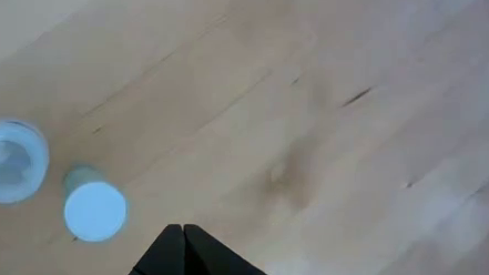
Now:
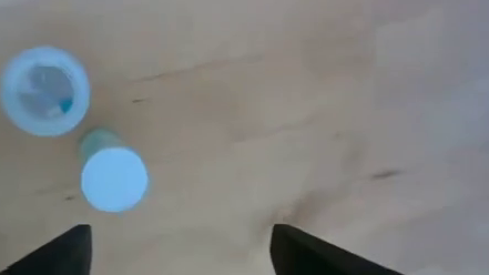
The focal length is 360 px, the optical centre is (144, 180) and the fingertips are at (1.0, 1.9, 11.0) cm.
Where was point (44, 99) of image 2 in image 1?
[12, 165]
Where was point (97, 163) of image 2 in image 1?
[73, 204]
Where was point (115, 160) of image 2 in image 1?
[88, 195]
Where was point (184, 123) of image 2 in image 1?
[147, 131]
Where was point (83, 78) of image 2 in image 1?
[35, 135]
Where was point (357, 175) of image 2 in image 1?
[330, 108]
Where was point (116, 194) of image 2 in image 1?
[102, 223]
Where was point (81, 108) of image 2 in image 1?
[41, 163]
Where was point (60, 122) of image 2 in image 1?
[31, 182]
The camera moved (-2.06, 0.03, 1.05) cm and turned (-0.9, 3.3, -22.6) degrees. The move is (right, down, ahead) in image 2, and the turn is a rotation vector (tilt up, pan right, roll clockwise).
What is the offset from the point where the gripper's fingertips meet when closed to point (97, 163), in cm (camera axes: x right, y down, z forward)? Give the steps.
Same point in image 1: (73, 204)
Lens distortion: small
Without the rotation = (73, 204) rotated by (0.9, -3.3, 22.6) degrees = (49, 165)
Shift in x = 49 - 97 = -48 px
Pixels from centre = 49 - 144 = -95 px
Depth = (focal length × move right - pixels from centre × move ahead) / shift = (360 × (-2.06) - (-95) × 1.05) / (-48) = (-741.6 - (-99.75)) / (-48) = -641.85 / (-48) = 13.4 cm
Right of the camera = (x - centre x) × depth / focal length = (97 - 144) × 13.4 / 360 = -1.7 cm
Down from the camera = (y - centre y) × depth / focal length = (163 - 180) × 13.4 / 360 = -0.6 cm
From the fingertips = (right, down, depth) - fingertips = (-1.7, -0.6, 13.4) - (1.0, 1.9, 11.0) = (-2.7, -2.5, 2.4) cm
Would closing now pinch that exact spot? no
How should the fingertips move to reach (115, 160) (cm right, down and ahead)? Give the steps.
Same point in image 1: (88, 195)
Lens distortion: small
Without the rotation = (88, 195) rotated by (0.9, -3.3, 22.6) degrees = (67, 163)
Shift in x = 67 - 115 = -48 px
Pixels from centre = 67 - 144 = -77 px
Depth = (focal length × move right - pixels from centre × move ahead) / shift = (360 × (-2.06) - (-77) × 1.05) / (-48) = (-741.6 - (-80.85)) / (-48) = -660.75 / (-48) = 13.8 cm
Right of the camera = (x - centre x) × depth / focal length = (115 - 144) × 13.8 / 360 = -1.1 cm
Down from the camera = (y - centre y) × depth / focal length = (160 - 180) × 13.8 / 360 = -0.8 cm
From the fingertips = (right, down, depth) - fingertips = (-1.1, -0.8, 13.8) - (1.0, 1.9, 11.0) = (-2.1, -2.7, 2.8) cm
Would closing now pinch that exact spot? no
